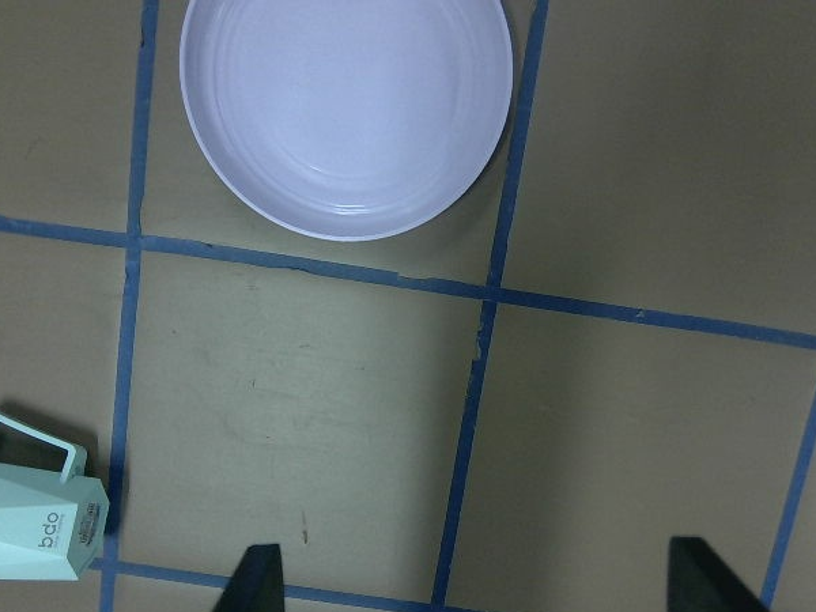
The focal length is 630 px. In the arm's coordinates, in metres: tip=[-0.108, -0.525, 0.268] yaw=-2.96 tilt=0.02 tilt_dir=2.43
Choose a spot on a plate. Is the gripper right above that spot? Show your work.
Plate: pixel (347, 116)
Spot straight below the gripper: (438, 361)
Gap right in the picture ≈ -0.057 m
Gap up in the picture ≈ 0.162 m
Picture right, in the arm's axes = (cos(yaw), sin(yaw)) = (cos(-2.96), sin(-2.96)) = (-0.984, -0.181)
Picture up, in the arm's axes = (-sin(yaw), cos(yaw)) = (0.181, -0.984)
Move = gap right * picture right + gap up * picture up = -0.057 * (-0.984, -0.181) + 0.162 * (0.181, -0.984) = (0.085, -0.149) m
Target = tip + move = (-0.108, -0.525) + (0.085, -0.149) = (-0.023, -0.674) m
Distance to move = sqrt(0.085^2 + (-0.149)^2) = 0.172 m
Lined up (within 0.02 m)? 0.172 >= 0.02, so no
